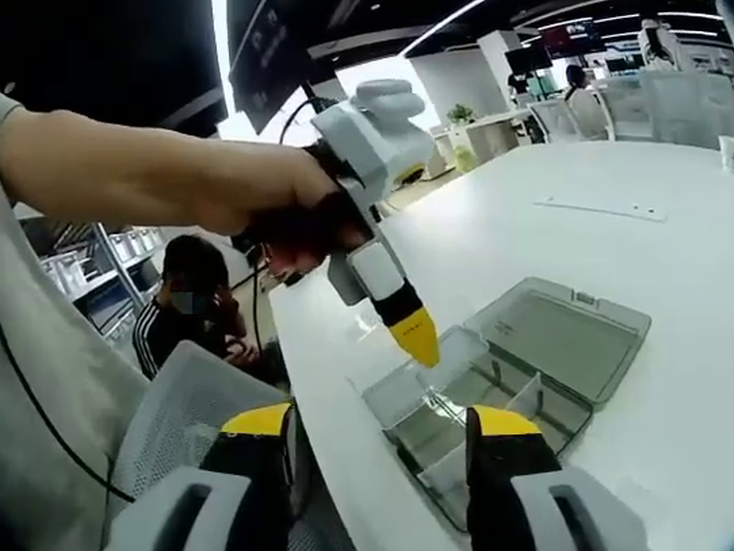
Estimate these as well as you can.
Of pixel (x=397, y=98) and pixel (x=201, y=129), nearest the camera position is pixel (x=397, y=98).
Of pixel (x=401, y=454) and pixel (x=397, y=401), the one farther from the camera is pixel (x=397, y=401).
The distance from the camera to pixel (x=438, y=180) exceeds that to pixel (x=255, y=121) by 3134 mm.
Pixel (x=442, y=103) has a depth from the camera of 4379 mm.
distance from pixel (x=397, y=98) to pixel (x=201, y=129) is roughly 4843 mm
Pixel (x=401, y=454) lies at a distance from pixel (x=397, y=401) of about 73 mm.
